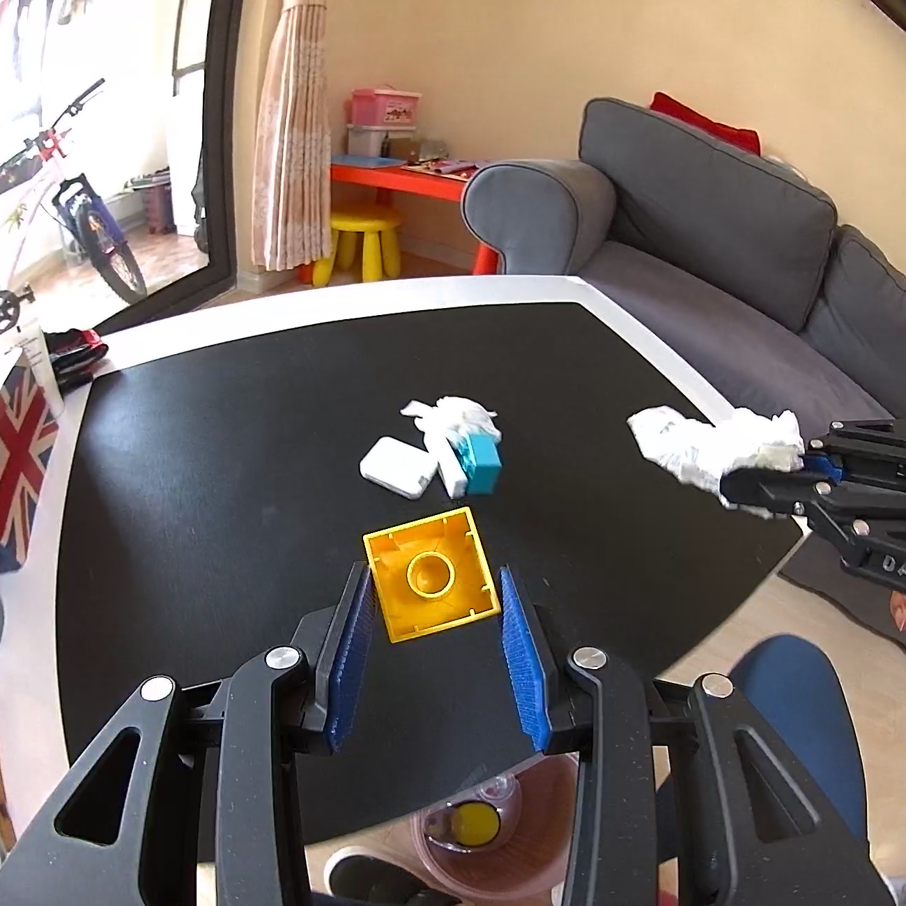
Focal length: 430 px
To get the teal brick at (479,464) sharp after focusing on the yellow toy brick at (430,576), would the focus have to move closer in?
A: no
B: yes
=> A: no
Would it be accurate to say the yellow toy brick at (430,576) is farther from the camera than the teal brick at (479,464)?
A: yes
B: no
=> B: no
